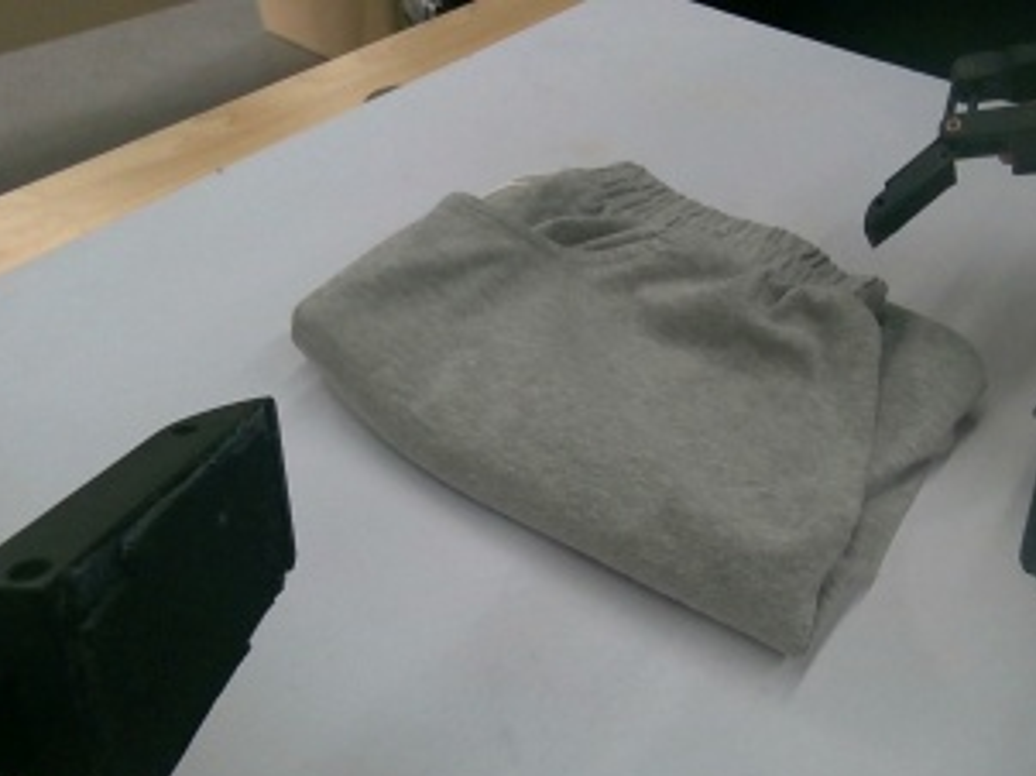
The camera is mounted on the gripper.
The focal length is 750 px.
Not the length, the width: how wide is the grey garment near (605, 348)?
223 millimeters
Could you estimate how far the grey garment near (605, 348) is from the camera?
299 millimeters
